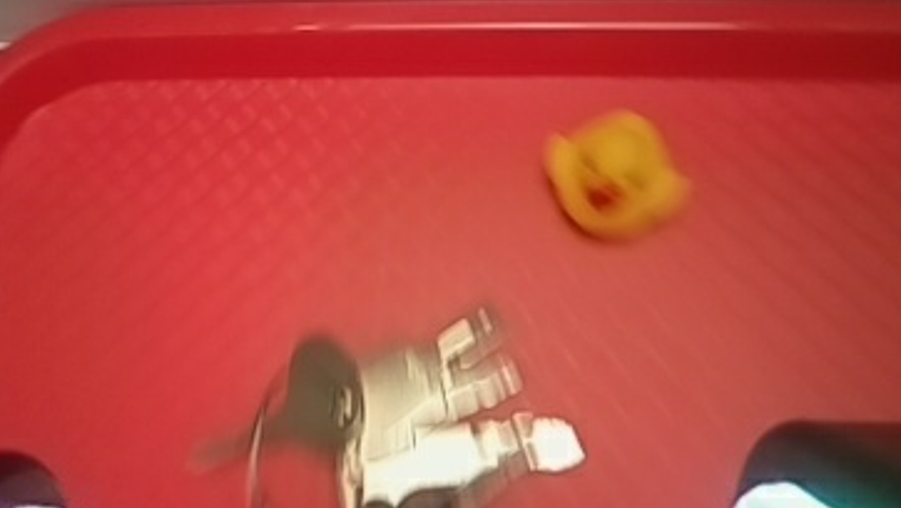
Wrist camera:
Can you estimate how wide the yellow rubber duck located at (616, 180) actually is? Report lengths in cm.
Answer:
3.1 centimeters
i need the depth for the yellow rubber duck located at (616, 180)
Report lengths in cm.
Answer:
21.0 centimeters
